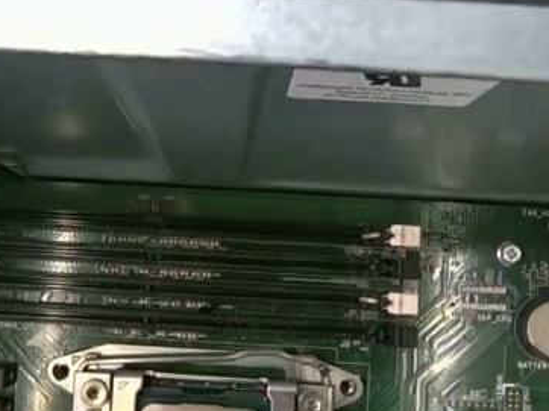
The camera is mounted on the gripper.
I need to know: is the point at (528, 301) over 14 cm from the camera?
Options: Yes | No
Yes
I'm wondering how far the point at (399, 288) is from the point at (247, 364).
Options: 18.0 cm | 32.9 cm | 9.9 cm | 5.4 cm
5.4 cm
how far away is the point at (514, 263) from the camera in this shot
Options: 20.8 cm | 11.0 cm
20.8 cm
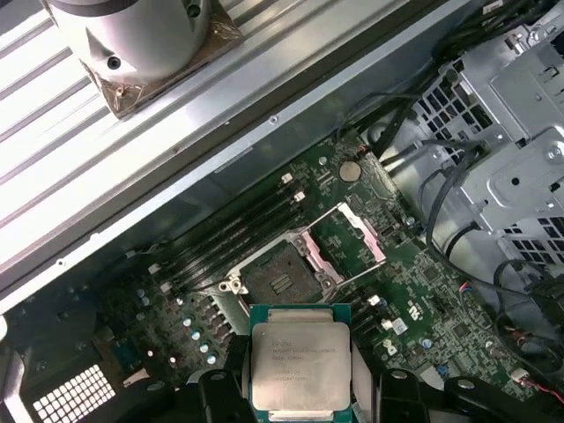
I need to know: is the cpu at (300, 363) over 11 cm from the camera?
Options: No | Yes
Yes
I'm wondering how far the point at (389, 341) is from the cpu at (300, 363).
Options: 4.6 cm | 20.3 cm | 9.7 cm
20.3 cm
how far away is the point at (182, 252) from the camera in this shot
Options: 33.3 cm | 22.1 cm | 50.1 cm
33.3 cm
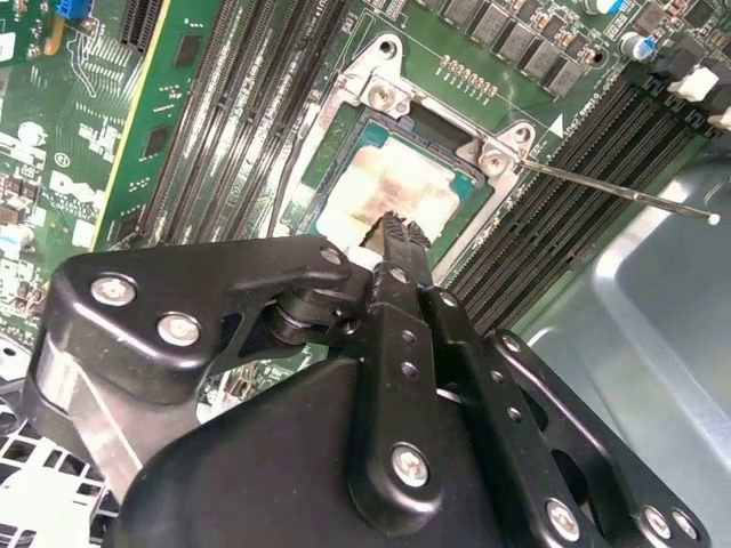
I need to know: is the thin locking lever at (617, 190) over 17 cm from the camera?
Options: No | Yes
No
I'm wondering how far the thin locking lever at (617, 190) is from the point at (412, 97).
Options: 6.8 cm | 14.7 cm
6.8 cm
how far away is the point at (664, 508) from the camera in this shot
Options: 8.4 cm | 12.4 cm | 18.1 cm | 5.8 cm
8.4 cm
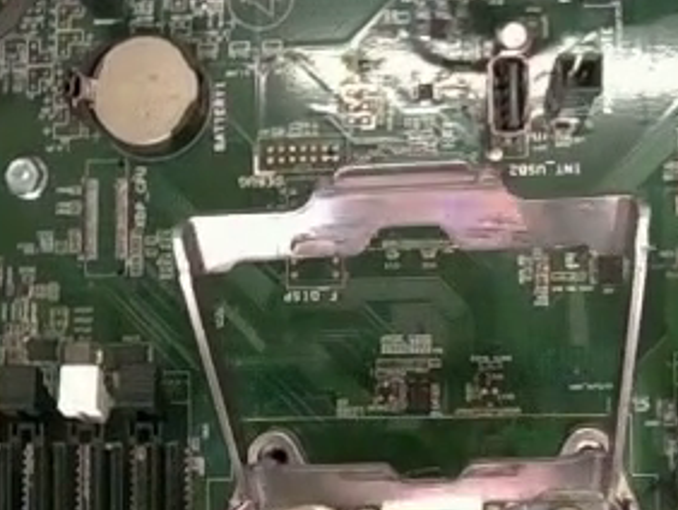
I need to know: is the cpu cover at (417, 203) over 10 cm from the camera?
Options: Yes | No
Yes
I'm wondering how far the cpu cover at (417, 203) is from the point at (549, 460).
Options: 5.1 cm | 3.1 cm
5.1 cm
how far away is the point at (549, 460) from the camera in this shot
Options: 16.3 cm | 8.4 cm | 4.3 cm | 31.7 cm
16.3 cm
